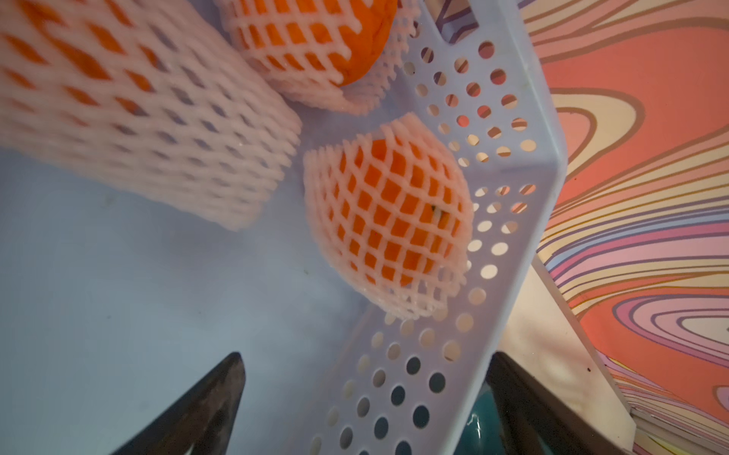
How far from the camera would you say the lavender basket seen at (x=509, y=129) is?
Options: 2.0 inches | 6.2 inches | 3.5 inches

6.2 inches

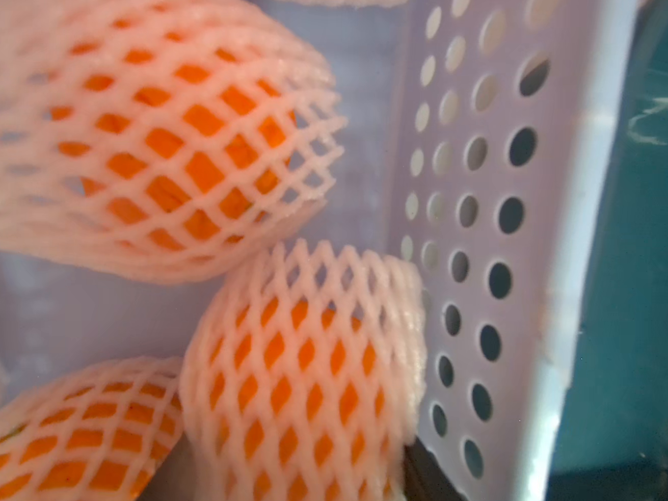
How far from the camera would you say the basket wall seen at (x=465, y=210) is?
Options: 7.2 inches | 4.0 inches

4.0 inches

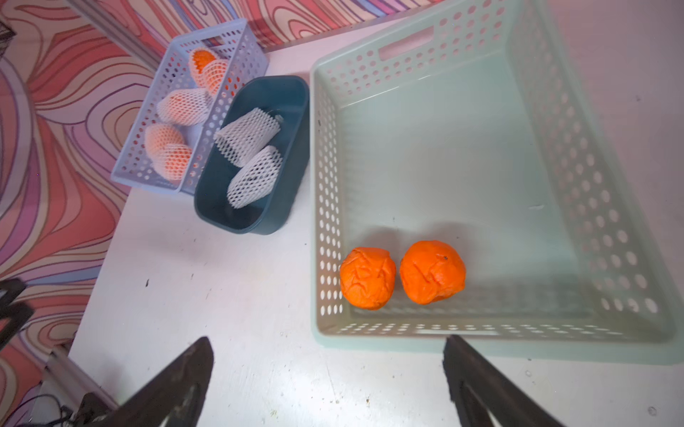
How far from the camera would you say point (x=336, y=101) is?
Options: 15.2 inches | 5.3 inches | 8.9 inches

15.2 inches

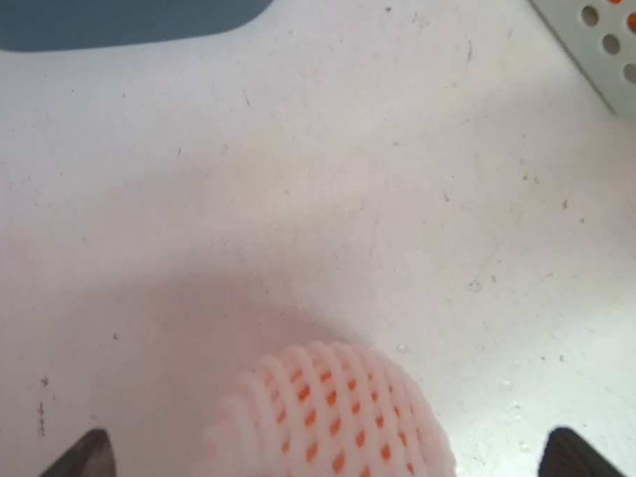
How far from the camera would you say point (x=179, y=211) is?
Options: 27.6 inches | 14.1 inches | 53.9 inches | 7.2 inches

7.2 inches

